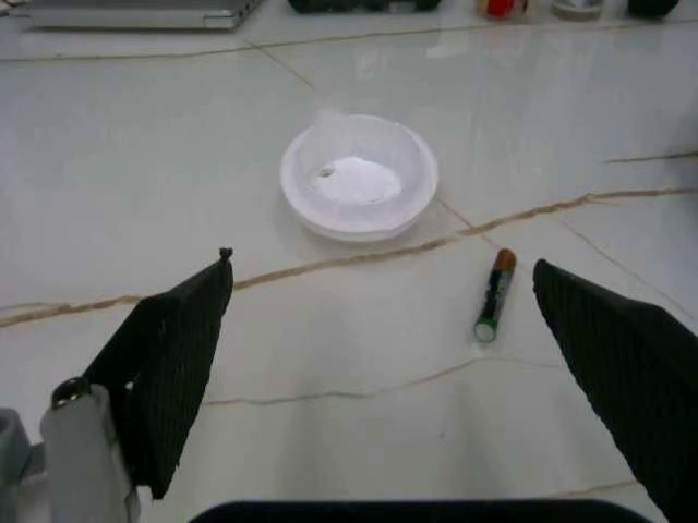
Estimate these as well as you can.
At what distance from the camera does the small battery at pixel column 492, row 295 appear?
7 in

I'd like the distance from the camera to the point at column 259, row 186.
10 in

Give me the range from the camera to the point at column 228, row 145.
11 in

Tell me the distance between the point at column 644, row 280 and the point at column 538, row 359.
3 in

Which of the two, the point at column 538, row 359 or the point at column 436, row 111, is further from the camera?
the point at column 436, row 111

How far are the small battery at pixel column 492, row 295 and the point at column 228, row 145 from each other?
8 in

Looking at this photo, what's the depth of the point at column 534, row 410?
6 in

